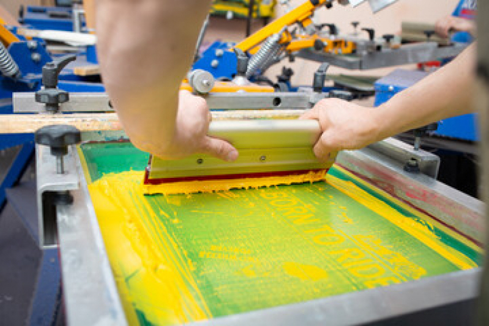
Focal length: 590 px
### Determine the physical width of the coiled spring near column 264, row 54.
approx. 0.04 m

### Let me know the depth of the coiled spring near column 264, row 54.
approx. 1.56 m

